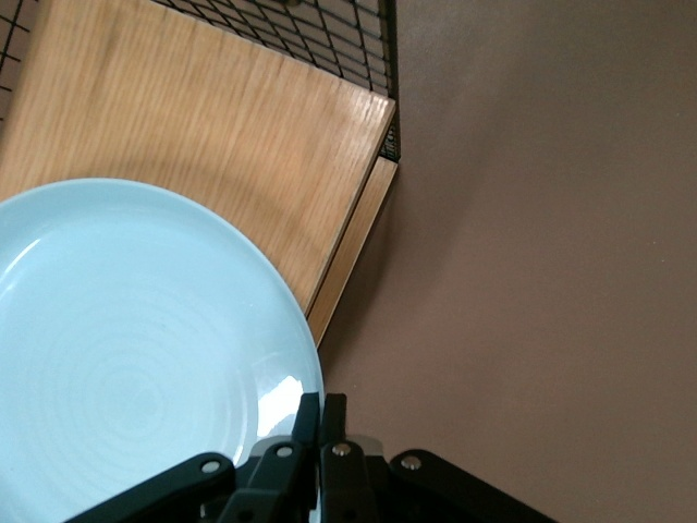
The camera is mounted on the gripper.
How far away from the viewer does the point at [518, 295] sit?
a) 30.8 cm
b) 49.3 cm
a
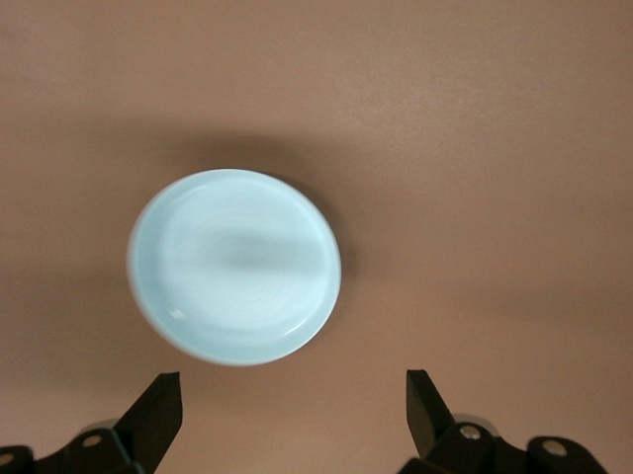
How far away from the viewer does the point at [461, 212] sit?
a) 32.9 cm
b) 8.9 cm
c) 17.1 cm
a
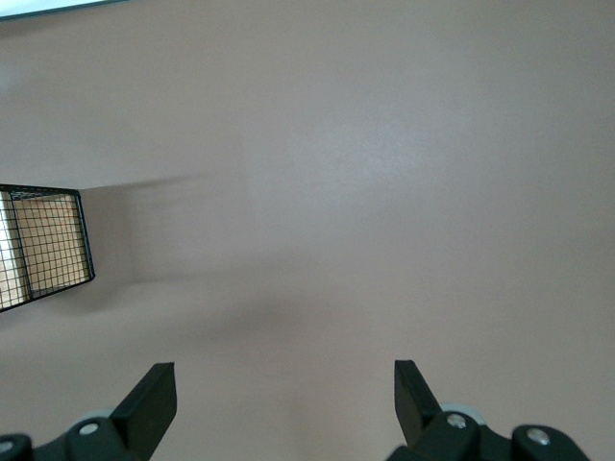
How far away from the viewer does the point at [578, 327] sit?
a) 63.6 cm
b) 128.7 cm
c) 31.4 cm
a
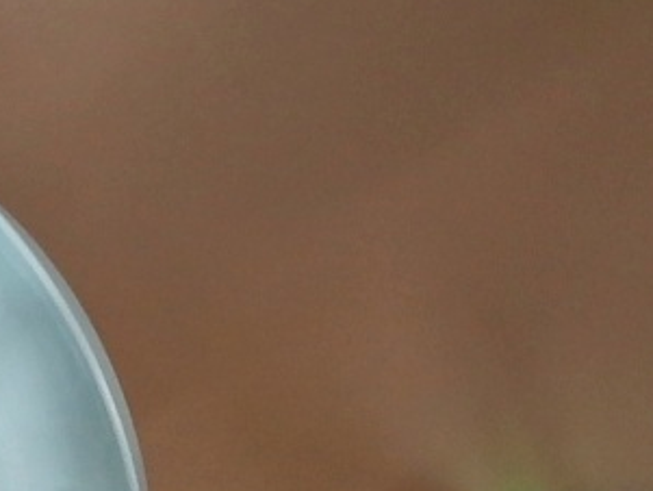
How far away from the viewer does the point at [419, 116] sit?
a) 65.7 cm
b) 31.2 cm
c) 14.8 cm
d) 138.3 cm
a
